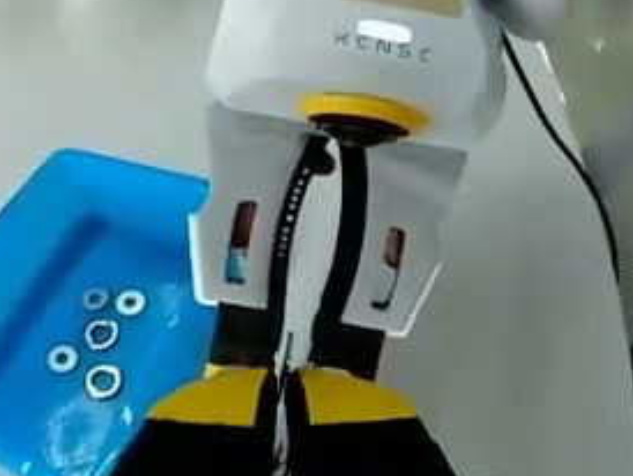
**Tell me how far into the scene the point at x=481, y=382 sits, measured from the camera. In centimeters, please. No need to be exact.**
Roughly 23 cm.

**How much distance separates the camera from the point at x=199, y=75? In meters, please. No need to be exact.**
The depth is 0.42 m.

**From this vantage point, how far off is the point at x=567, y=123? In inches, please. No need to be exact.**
Roughly 16 in from the viewpoint.

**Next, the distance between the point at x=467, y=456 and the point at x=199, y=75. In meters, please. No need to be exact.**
Roughly 0.37 m.

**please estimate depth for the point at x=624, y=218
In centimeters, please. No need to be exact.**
It's 33 cm away.

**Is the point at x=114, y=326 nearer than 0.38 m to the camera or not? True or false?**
True.

